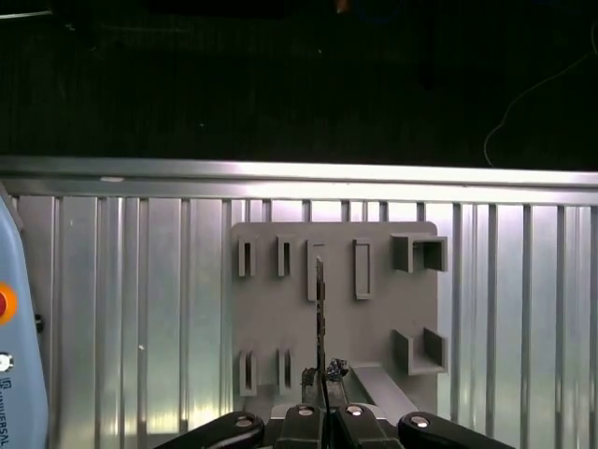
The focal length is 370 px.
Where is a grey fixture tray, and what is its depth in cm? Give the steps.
Position in the image: (380, 266)
Opposite edges: (233, 318), (437, 317)
Apparent size = sqrt((437 - 233)**2 + (318 - 317)**2) = 204 px
True size ~ 20.5 cm
Depth = focal length * true size / apparent size = 370 * 20.5 / 204 = 37.2 cm
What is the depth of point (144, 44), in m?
1.14
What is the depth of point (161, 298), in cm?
35.9
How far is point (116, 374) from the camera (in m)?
0.36
